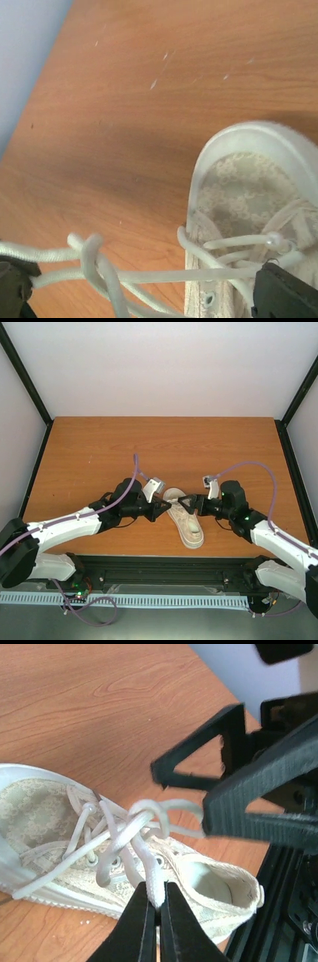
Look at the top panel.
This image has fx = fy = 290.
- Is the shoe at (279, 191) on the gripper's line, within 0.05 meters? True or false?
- false
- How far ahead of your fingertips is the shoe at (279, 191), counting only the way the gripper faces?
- The shoe at (279, 191) is 0.074 meters ahead.
